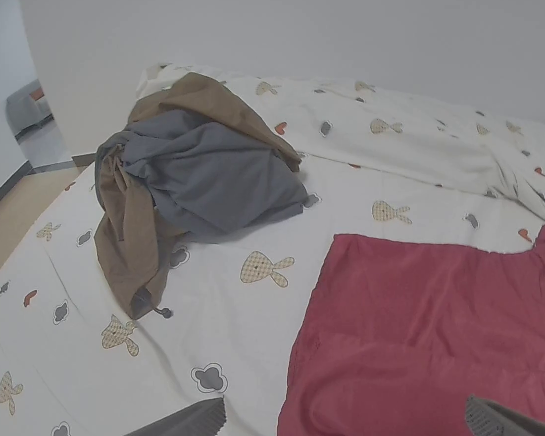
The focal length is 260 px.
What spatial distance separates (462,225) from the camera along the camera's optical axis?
0.414 m

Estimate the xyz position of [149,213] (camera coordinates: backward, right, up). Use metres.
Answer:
(-0.391, -0.187, 0.012)

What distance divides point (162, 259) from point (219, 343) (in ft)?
0.593

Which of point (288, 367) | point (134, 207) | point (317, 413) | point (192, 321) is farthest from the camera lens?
point (134, 207)

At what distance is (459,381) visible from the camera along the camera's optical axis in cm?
20.4

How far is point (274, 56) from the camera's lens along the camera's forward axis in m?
0.973

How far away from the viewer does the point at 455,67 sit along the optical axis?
759mm

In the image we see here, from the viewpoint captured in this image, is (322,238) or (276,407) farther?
(322,238)

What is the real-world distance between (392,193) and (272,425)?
480 mm

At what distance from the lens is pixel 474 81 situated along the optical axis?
754mm

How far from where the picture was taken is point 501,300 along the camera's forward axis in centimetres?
27.9

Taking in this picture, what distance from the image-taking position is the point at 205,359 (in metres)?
0.303

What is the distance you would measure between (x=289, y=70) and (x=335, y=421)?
111.4cm

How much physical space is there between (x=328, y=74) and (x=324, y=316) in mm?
949

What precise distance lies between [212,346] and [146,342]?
100 mm

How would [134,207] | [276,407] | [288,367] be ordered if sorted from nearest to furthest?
1. [276,407]
2. [288,367]
3. [134,207]

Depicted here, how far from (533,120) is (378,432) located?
1.295 m

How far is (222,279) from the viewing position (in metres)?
0.399

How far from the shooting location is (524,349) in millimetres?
212

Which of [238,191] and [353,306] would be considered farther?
[238,191]

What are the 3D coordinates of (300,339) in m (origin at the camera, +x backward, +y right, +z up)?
(-0.299, 0.030, -0.151)

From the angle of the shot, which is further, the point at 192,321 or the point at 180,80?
the point at 180,80

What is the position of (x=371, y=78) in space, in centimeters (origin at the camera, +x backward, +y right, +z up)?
(-90.4, 34.2, 55.1)
